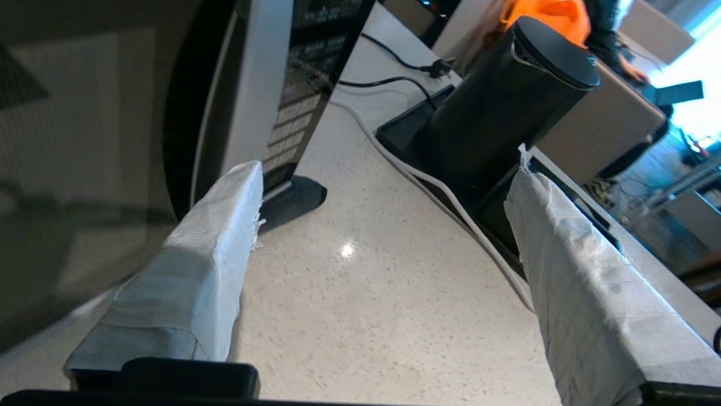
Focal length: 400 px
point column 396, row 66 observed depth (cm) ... 72.6
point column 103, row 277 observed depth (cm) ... 27.8
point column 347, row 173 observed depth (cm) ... 50.2
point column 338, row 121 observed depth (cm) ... 55.7
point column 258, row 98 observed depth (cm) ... 21.1
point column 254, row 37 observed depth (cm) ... 18.2
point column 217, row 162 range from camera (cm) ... 22.7
